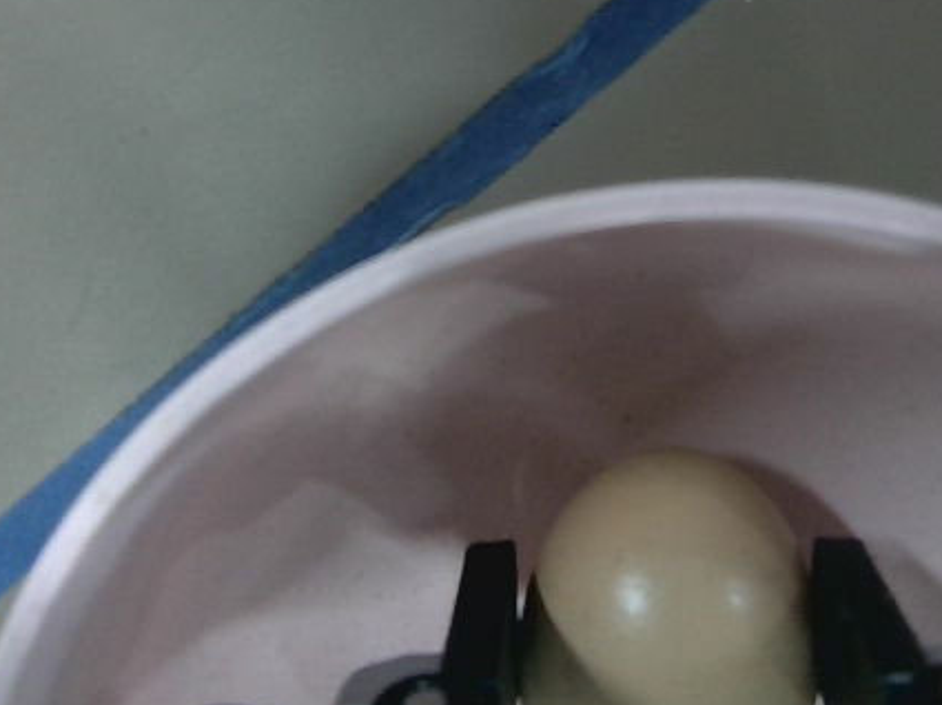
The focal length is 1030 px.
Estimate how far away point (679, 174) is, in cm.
16.0
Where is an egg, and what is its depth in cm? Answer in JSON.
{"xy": [668, 652], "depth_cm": 13.4}
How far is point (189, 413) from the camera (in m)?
0.134
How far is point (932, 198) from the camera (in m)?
0.163
